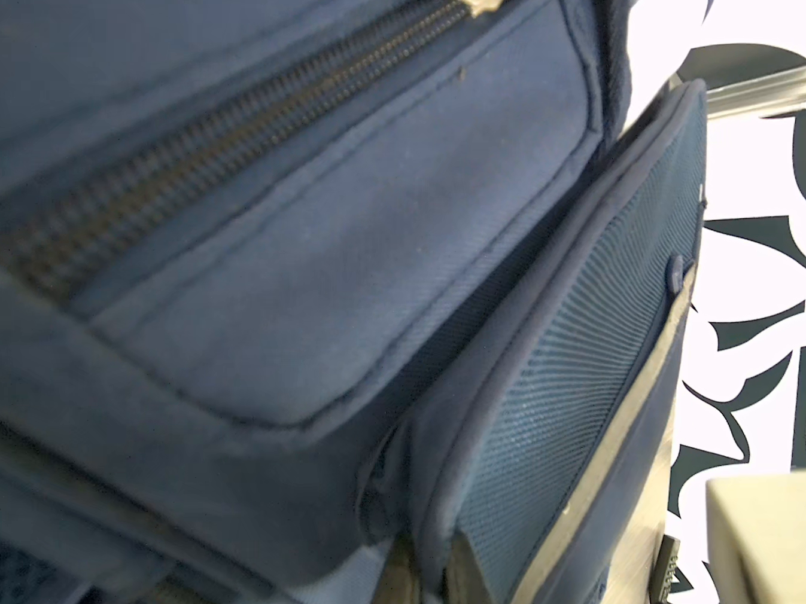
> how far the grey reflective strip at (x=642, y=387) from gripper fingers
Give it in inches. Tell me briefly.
The gap is 5.0 inches.
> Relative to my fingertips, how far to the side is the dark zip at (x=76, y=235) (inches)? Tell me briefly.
For the dark zip at (x=76, y=235): 1.6 inches to the left.
